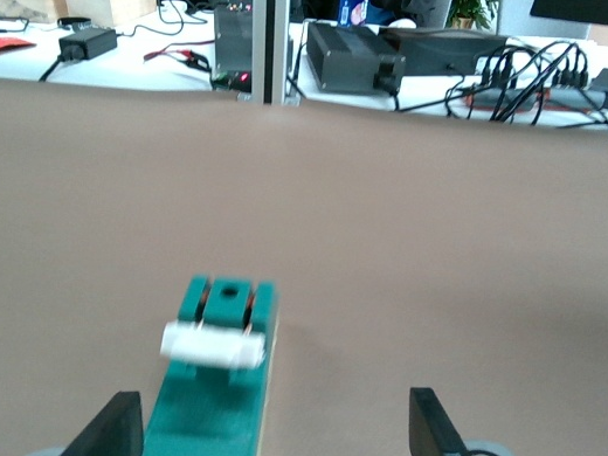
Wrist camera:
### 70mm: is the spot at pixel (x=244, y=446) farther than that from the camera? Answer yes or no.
Yes.

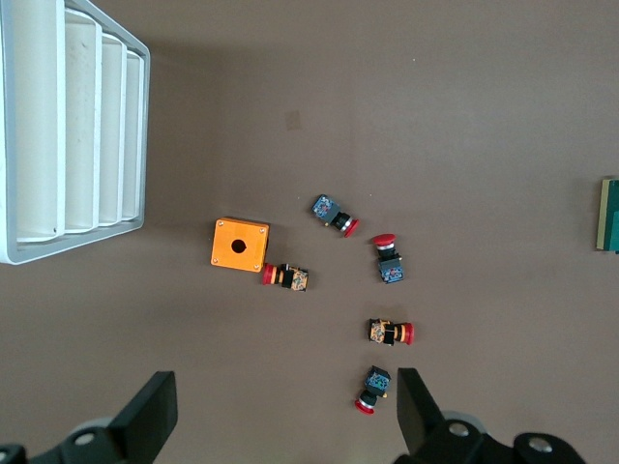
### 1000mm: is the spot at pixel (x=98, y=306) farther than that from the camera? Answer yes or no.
No.

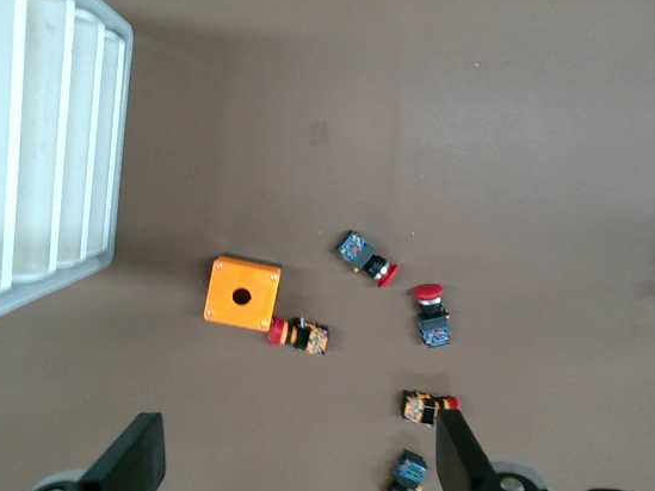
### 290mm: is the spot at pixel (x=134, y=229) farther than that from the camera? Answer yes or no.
Yes.

